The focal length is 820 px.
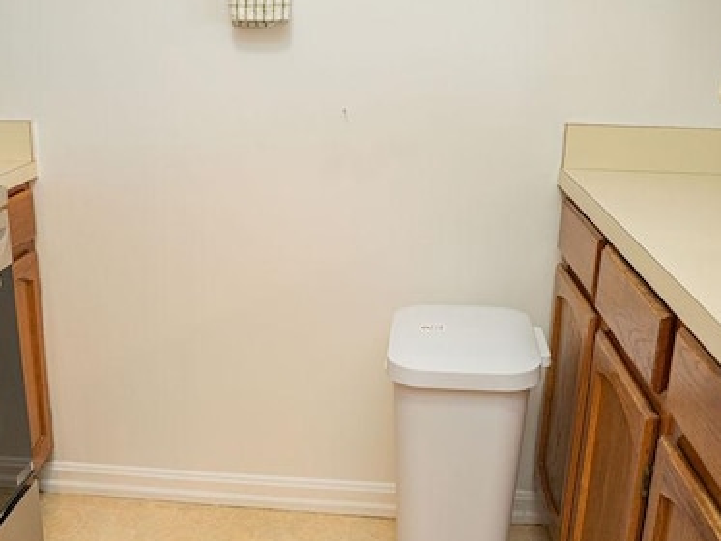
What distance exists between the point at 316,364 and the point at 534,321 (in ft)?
1.91

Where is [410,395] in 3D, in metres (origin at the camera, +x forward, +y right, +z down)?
(1.75, 0.10, 0.26)

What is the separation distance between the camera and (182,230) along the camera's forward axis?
2127 millimetres

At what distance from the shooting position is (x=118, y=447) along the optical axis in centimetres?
230

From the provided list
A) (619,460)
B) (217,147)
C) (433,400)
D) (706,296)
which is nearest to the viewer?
(706,296)

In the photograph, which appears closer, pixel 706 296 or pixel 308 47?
pixel 706 296

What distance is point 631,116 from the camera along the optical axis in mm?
2032

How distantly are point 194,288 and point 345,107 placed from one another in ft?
2.05

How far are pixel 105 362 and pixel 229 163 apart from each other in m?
0.67

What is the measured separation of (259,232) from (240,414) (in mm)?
523

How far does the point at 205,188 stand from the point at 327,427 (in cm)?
74

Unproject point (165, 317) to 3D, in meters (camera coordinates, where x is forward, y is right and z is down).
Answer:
(2.20, -0.53, 0.13)

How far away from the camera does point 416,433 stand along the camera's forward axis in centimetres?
178

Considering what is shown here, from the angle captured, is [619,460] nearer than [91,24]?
Yes

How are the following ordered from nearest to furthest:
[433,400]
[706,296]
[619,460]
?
[706,296]
[619,460]
[433,400]

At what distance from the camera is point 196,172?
2087 millimetres

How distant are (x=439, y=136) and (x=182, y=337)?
2.84ft

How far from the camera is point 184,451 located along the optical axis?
2.29 m

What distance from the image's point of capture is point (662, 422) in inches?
50.7

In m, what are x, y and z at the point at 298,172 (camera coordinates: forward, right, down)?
(2.08, -0.16, -0.25)

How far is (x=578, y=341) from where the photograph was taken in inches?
71.3

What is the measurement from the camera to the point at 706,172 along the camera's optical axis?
2.04 metres

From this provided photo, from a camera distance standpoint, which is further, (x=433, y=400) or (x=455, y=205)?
(x=455, y=205)
